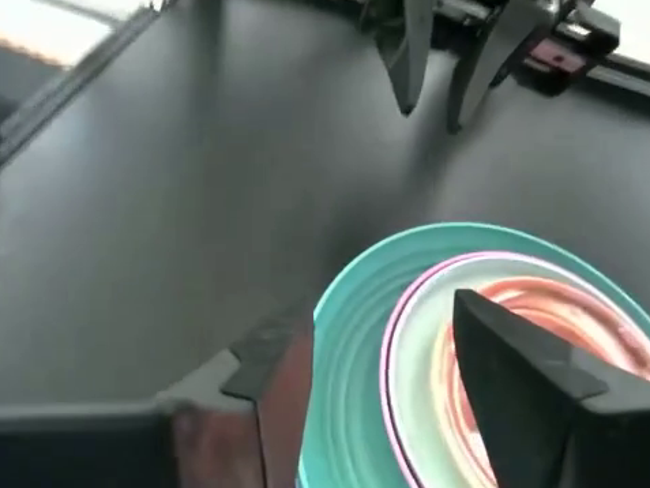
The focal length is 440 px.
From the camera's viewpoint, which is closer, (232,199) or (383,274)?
(383,274)

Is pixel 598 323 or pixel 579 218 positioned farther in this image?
pixel 579 218

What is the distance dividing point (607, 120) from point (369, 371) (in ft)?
1.248

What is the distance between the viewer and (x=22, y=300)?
0.849ft

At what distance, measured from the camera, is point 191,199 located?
0.321 m

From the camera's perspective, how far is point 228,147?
350 mm

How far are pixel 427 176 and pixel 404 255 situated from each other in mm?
115

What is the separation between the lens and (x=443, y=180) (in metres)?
0.364

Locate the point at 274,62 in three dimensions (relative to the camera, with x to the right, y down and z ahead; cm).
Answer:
(-4.7, -17.1, 41.2)

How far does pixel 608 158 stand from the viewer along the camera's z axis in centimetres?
40.7

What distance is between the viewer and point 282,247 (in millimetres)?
310

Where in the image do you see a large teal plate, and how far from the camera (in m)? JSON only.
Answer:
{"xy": [356, 338], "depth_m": 0.252}

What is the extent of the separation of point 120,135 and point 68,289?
13.4 cm

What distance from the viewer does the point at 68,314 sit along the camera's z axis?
259 mm

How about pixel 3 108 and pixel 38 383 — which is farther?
pixel 3 108

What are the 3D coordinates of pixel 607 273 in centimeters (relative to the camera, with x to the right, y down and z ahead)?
(22.1, 2.3, 33.7)

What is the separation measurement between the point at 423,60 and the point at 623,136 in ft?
1.062

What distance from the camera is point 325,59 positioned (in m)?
0.425
